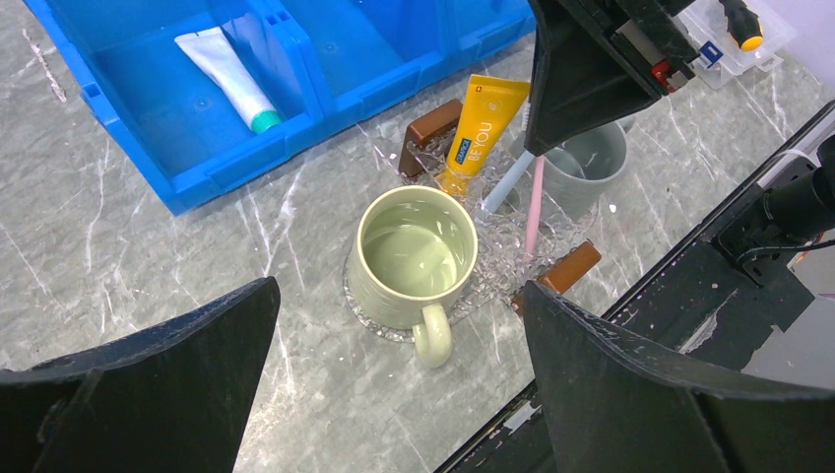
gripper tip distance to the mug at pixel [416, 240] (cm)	24.9
